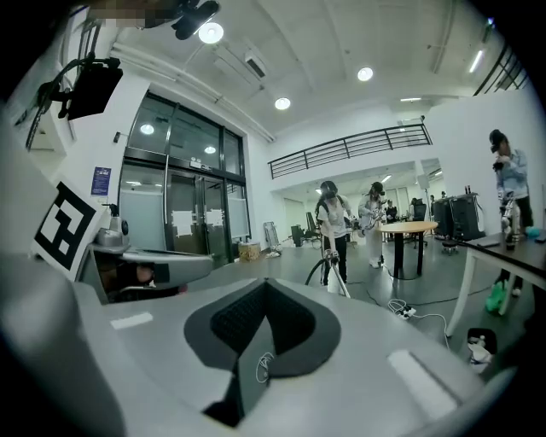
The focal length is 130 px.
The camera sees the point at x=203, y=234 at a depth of 2.95 m.
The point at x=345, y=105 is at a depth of 3.51 m.
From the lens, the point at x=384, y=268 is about 1.77 m away.
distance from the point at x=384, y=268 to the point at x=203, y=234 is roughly 3.90 m
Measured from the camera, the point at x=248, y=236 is 4.30 m away.
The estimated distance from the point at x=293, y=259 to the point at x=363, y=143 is 4.34 m.
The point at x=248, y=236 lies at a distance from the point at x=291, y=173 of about 2.81 m.
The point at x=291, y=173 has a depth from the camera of 4.74 m.
